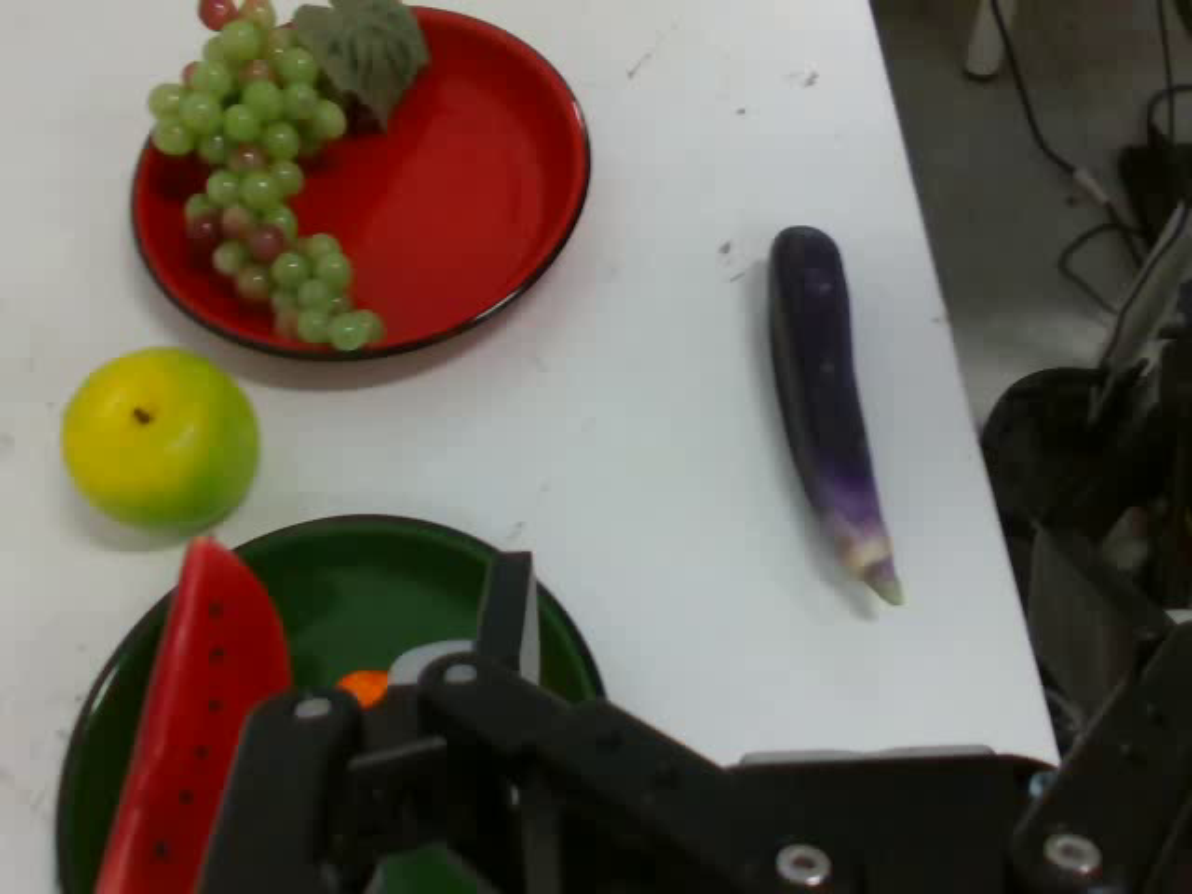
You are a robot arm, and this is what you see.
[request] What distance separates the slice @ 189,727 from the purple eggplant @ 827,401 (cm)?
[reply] 29.8 cm
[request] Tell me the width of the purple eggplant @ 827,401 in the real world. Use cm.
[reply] 3.5 cm
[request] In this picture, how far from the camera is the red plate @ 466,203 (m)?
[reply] 0.612 m
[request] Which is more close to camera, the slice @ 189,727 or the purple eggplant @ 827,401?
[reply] the slice
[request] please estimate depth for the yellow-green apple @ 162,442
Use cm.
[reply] 48.4 cm
